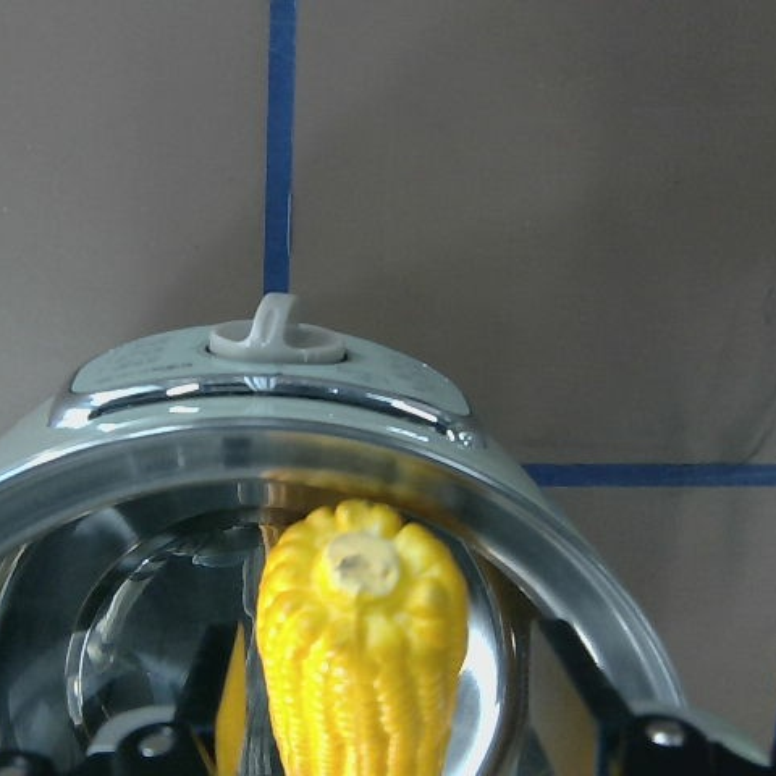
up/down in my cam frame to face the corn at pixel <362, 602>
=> The gripper should go up.
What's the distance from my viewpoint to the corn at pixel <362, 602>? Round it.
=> It's 17 centimeters away.
